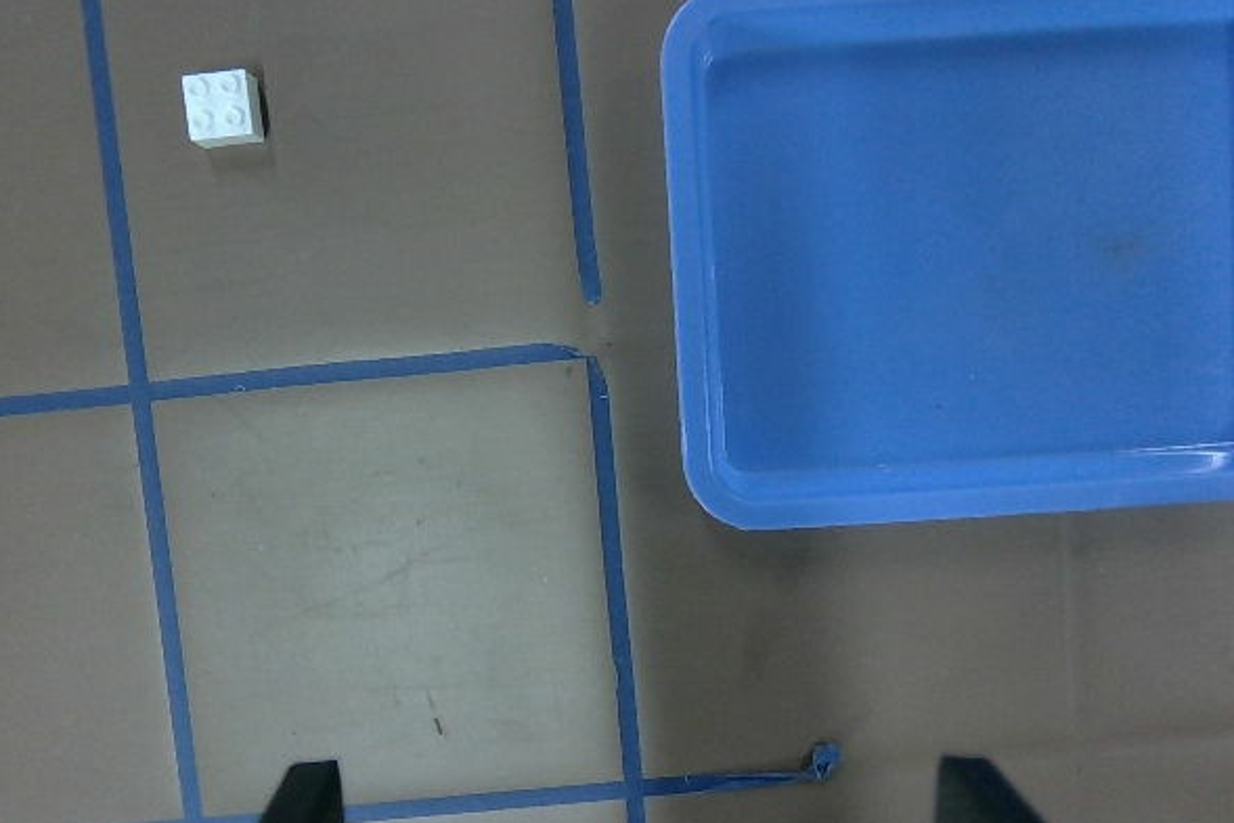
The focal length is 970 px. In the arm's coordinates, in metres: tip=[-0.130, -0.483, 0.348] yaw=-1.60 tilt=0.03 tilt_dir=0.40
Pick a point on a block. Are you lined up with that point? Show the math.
Block: at (221, 101)
Where the gripper would land: (602, 477)
Error right in the picture ≈ -0.189 m
Error up in the picture ≈ 0.193 m
Picture right, in the arm's axes = (cos(yaw), sin(yaw)) = (cos(-1.60), sin(-1.60)) = (-0.029, -1.000)
Picture up, in the arm's axes = (-sin(yaw), cos(yaw)) = (1.000, -0.029)
Move = error right · picture right + error up · picture up = -0.189 · (-0.029, -1.000) + 0.193 · (1.000, -0.029) = (0.198, 0.183) m
Goal = tip + move = (-0.130, -0.483) + (0.198, 0.183) = (0.068, -0.300) m
Length of the move = √(0.198² + 0.183²) = 0.270 m
Lined up (within 0.02 m)? 0.270 ≥ 0.02, so no
